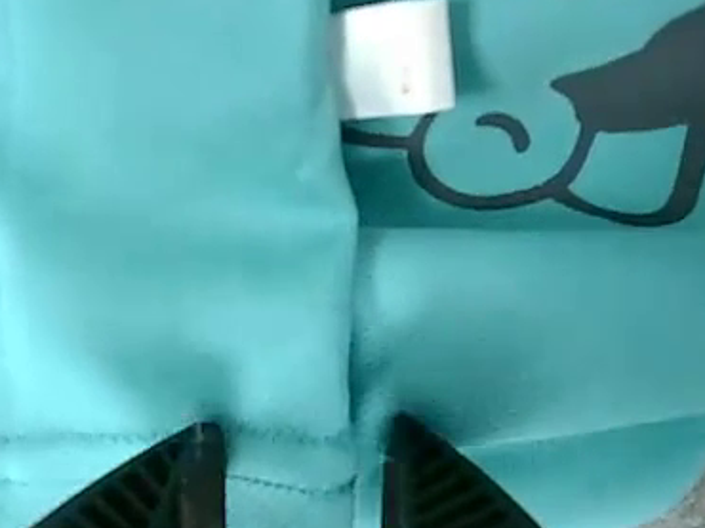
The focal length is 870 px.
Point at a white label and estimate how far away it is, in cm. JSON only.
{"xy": [393, 58], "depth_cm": 11.5}
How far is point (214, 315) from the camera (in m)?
0.130
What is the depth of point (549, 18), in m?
0.119
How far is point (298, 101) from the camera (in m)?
0.118
